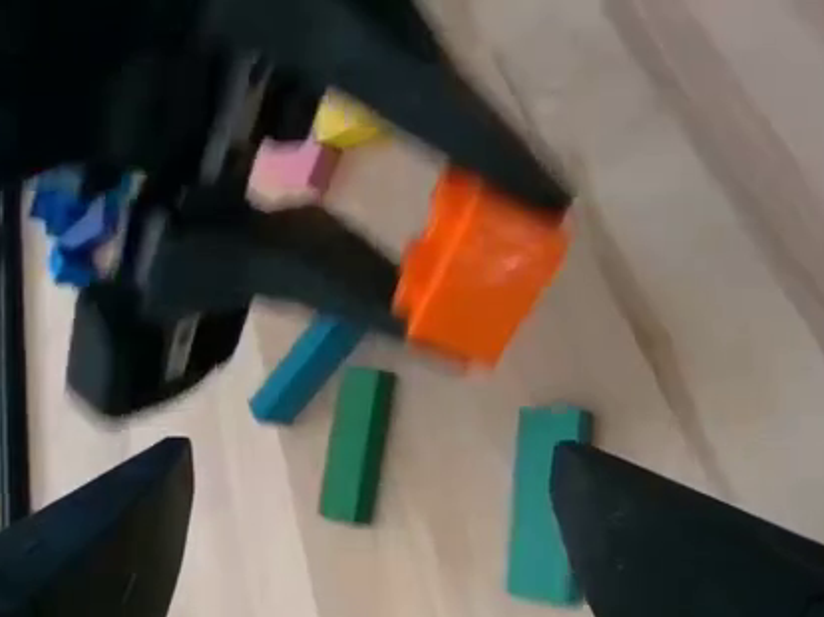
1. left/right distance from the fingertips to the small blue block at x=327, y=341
0.006 m left
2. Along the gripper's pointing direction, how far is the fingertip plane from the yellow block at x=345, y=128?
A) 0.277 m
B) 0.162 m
A
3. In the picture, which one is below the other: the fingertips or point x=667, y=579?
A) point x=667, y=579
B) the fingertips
A
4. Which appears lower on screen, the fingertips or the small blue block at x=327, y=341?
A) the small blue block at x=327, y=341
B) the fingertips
B
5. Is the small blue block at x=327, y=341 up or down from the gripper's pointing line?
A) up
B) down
B
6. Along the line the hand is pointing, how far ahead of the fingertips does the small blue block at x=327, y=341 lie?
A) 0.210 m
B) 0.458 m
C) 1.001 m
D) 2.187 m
A
